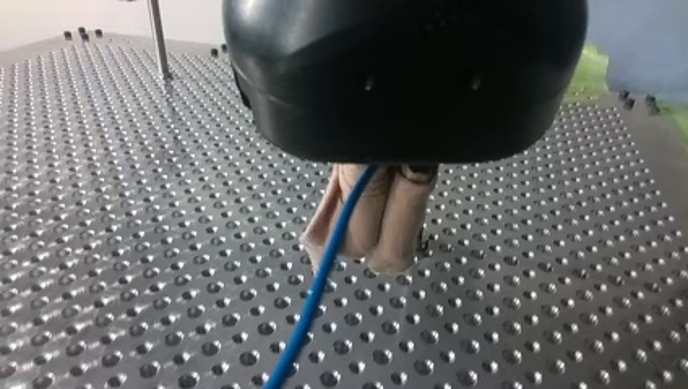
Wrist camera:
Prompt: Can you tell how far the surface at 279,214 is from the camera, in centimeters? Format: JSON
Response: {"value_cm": 34.8}

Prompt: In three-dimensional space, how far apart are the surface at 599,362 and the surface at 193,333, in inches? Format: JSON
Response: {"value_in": 7.9}

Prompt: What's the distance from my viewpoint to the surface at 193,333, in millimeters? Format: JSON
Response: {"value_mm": 249}

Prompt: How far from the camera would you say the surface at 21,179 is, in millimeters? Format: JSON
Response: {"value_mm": 373}

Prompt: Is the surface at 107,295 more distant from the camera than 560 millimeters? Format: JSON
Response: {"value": false}

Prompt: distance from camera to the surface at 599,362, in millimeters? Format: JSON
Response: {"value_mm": 243}

